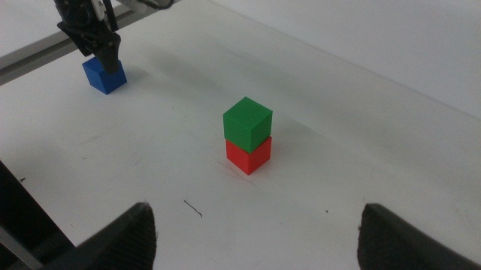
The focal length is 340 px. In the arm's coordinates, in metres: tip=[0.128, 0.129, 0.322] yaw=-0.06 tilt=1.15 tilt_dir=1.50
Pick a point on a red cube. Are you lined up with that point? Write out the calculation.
Red cube: at (246, 160)
Where the gripper would land if it went straight down: below the image
Gap right in the image: about 0.005 m
Gap up in the image: about 0.270 m
Image right, in the arm's axes = (cos(yaw), sin(yaw)) = (cos(-0.06), sin(-0.06)) = (0.998, -0.060)
Image up, in the arm's axes = (-sin(yaw), cos(yaw)) = (0.060, 0.998)
Move = gap right * image right + gap up * image up = 0.005 * (0.998, -0.060) + 0.270 * (0.060, 0.998) = (0.021, 0.269) m
New position = tip + move = (0.128, 0.129) + (0.021, 0.269) = (0.149, 0.398) m
Length of the move = sqrt(0.021^2 + 0.269^2) = 0.270 m
Lined up (within 0.02 m)? 0.270 >= 0.02, so no
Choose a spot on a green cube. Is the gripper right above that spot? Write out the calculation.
Green cube: at (248, 117)
Where the gripper would land if it went straight down: below the image
Gap right in the image: about 0.006 m
Gap up in the image: about 0.282 m
Image right, in the arm's axes = (cos(yaw), sin(yaw)) = (cos(-0.06), sin(-0.06)) = (0.998, -0.060)
Image up, in the arm's axes = (-sin(yaw), cos(yaw)) = (0.060, 0.998)
Move = gap right * image right + gap up * image up = 0.006 * (0.998, -0.060) + 0.282 * (0.060, 0.998) = (0.023, 0.281) m
New position = tip + move = (0.128, 0.129) + (0.023, 0.281) = (0.151, 0.410) m
Length of the move = sqrt(0.023^2 + 0.281^2) = 0.282 m
Lined up (within 0.02 m)? 0.282 >= 0.02, so no
